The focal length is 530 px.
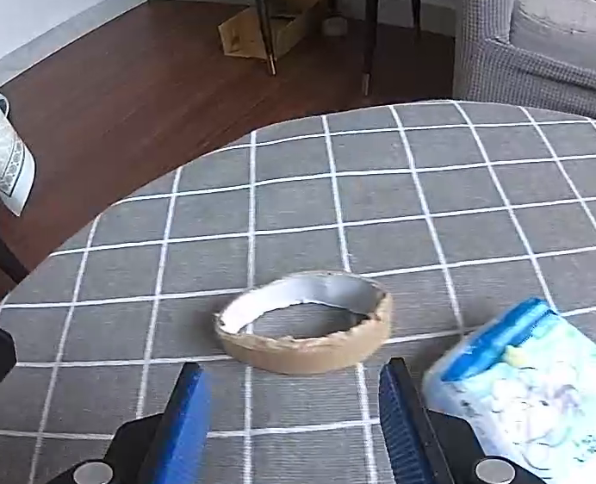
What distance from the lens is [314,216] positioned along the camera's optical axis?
0.243m

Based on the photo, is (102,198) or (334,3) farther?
(334,3)

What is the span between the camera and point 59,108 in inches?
58.60

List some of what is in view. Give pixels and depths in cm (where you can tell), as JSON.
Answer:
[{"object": "pack", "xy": [549, 404], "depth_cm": 14.5}, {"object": "ring", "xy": [303, 322]}]

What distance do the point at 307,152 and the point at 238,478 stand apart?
170mm

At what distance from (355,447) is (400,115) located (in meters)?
0.190

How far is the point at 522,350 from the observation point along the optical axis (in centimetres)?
16.0

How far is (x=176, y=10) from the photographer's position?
2.002 metres

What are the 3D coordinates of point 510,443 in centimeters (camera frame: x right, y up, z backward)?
(6.3, -6.0, -14.0)

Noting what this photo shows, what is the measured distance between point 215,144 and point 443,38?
82.8 centimetres

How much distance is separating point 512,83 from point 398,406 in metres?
0.938

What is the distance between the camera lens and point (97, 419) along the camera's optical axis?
7.00 inches

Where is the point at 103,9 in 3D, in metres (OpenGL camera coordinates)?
(-0.830, 0.996, -2.002)

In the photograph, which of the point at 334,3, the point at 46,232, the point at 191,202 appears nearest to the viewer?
the point at 191,202

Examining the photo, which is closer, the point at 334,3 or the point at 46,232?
the point at 46,232

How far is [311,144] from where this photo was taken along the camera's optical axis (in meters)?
0.276

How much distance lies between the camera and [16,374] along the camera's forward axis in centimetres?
19.3

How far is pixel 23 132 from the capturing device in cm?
142.2
